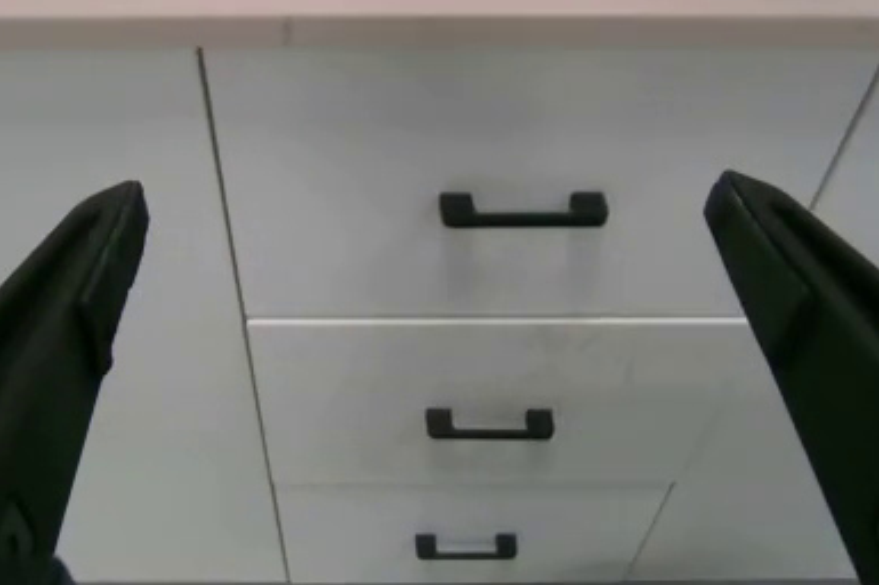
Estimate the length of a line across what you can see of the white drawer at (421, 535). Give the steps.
Actual size ≈ 35.9 cm
Edge pixels: (286, 536), (645, 534)
Size in pixels = √((645 − 286)² + (536 − 534)²) = 359 px
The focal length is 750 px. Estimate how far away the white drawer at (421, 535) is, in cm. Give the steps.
Depth = focal length × actual size ÷ size in pixels = 750 × 35.9 ÷ 359 = 75.0 cm
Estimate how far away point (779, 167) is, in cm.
43.0
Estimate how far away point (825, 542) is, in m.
0.742
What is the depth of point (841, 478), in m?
0.095
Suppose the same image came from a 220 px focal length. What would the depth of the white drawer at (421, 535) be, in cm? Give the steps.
Depth = focal length × actual size ÷ size in pixels = 220 × 35.9 ÷ 359 = 22.0 cm
